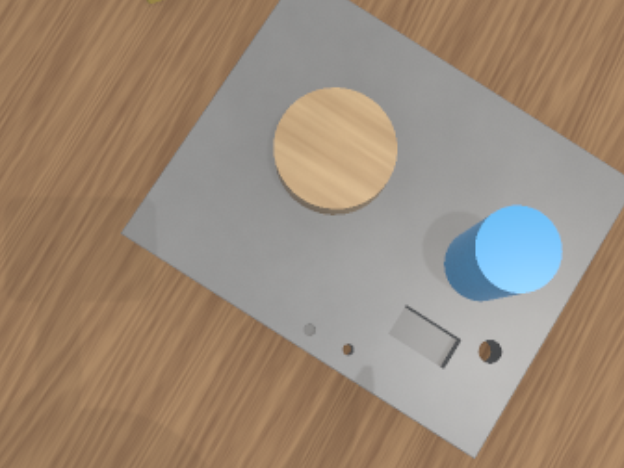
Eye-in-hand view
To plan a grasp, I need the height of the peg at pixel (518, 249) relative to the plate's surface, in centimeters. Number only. 6.6
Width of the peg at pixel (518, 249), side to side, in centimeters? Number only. 3.4
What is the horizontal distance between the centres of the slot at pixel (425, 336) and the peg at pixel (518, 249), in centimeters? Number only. 4.2
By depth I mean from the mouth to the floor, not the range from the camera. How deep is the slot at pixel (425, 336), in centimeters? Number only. 1.3
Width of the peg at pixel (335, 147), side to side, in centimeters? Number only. 5.5
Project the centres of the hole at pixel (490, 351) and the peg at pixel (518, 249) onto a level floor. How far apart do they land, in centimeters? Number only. 4.0
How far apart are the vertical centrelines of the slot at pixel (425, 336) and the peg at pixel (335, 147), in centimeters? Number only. 9.3
